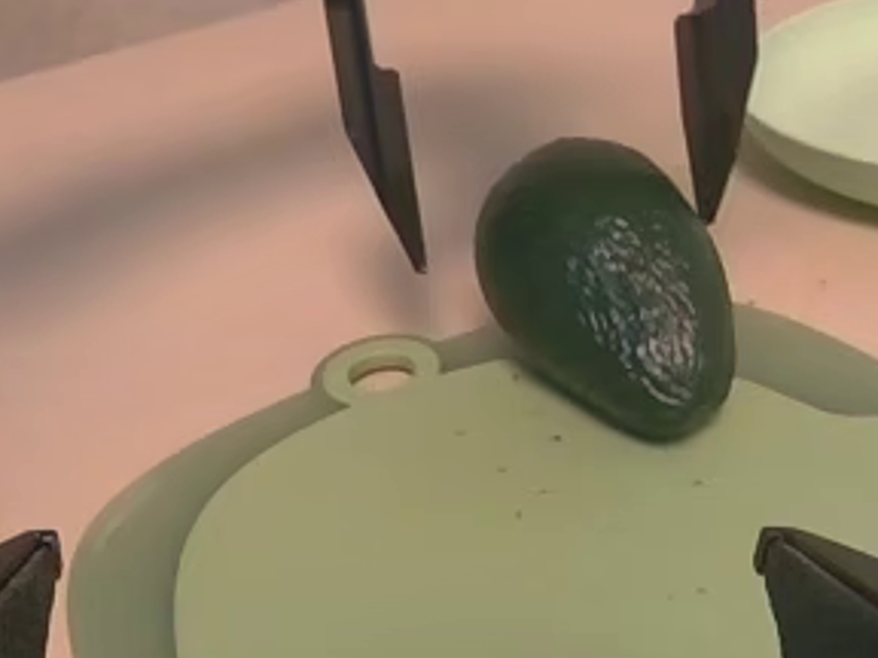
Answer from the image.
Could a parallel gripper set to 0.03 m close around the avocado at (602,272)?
nope
